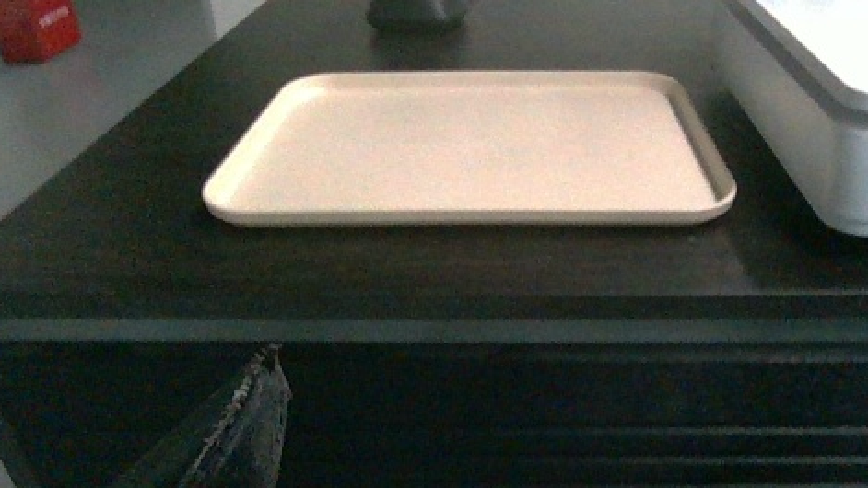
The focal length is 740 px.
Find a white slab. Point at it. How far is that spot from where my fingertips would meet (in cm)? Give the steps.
Where the fingertips would meet: at (585, 387), depth ≈ 10.0 cm
White slab: at (349, 148), depth ≈ 49.6 cm
Forward = object depth − fingertip depth = 49.6 − 10.0 = 39.6 cm
Right of the fingertips ≈ -12.4 cm
Down from the fingertips ≈ -7.1 cm
Distance = √(forward² + right² + down²) = √(39.6² + (-12.4)² + (-7.1)²) = 42.1 cm
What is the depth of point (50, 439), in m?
0.404
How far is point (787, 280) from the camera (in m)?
0.355
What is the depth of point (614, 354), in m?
0.365
